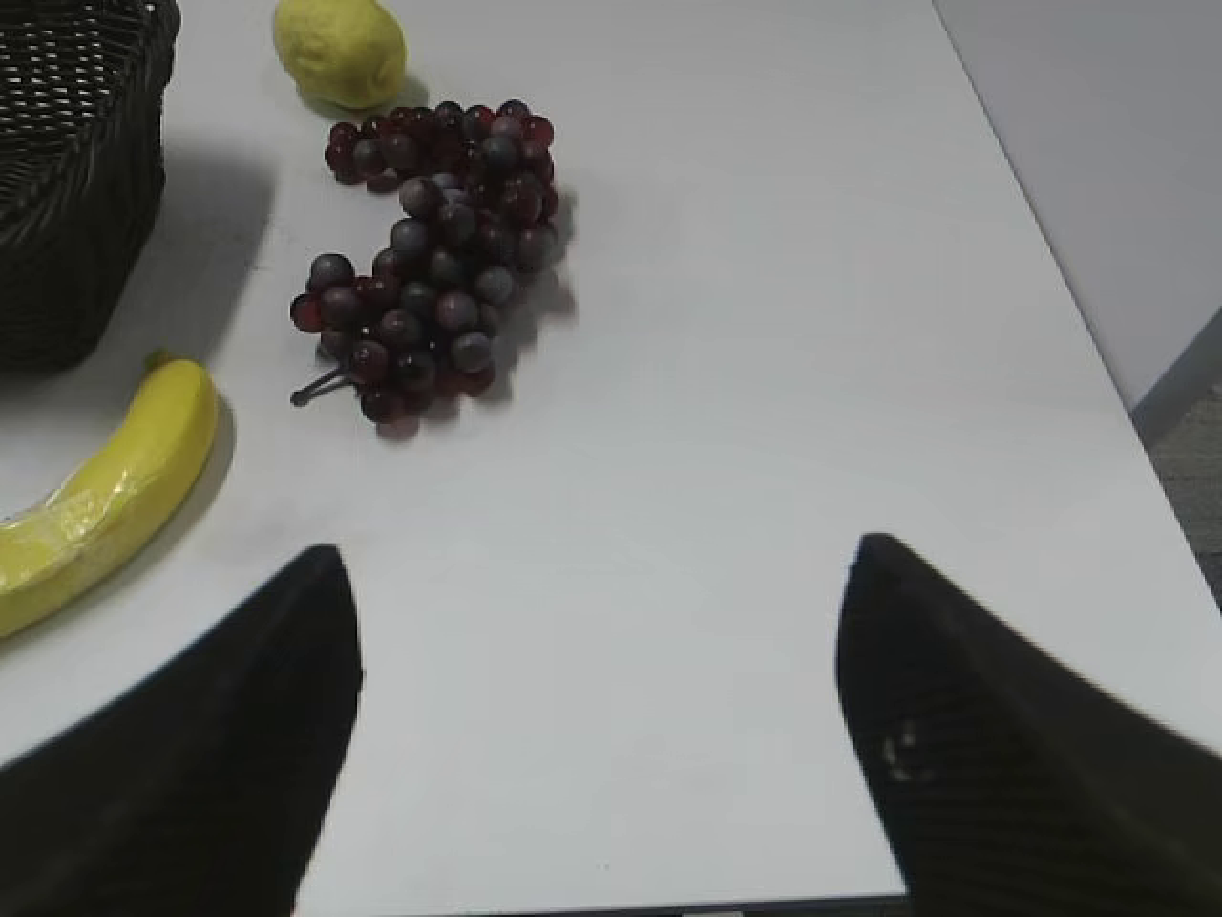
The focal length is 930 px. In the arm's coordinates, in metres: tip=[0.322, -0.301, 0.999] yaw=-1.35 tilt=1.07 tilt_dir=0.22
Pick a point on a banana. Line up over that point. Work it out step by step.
Banana: at (86, 530)
Going straight down, the gripper lands: below the image
Gap right in the image ≈ -0.179 m
Gap up in the image ≈ 0.122 m
Image right, in the arm's axes = (cos(yaw), sin(yaw)) = (cos(-1.35), sin(-1.35)) = (0.219, -0.976)
Image up, in the arm's axes = (-sin(yaw), cos(yaw)) = (0.976, 0.219)
Move = gap right × image right + gap up × image up = -0.179 × (0.219, -0.976) + 0.122 × (0.976, 0.219) = (0.080, 0.201) m
New position = tip + move = (0.322, -0.301) + (0.080, 0.201) = (0.402, -0.100) m
Distance to move = √(0.080² + 0.201²) = 0.216 m
Lined up before moving (within 0.02 m)? 0.216 ≥ 0.02, so no
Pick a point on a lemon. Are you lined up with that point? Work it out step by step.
Lemon: at (340, 48)
Going straight down, the gripper lands: below the image
Gap right in the image ≈ -0.124 m
Gap up in the image ≈ 0.380 m
Image right, in the arm's axes = (cos(yaw), sin(yaw)) = (cos(-1.35), sin(-1.35)) = (0.219, -0.976)
Image up, in the arm's axes = (-sin(yaw), cos(yaw)) = (0.976, 0.219)
Move = gap right × image right + gap up × image up = -0.124 × (0.219, -0.976) + 0.380 × (0.976, 0.219) = (0.344, 0.204) m
New position = tip + move = (0.322, -0.301) + (0.344, 0.204) = (0.666, -0.097) m
Distance to move = √(0.344² + 0.204²) = 0.400 m
Lined up (within 0.02 m)? 0.400 ≥ 0.02, so no
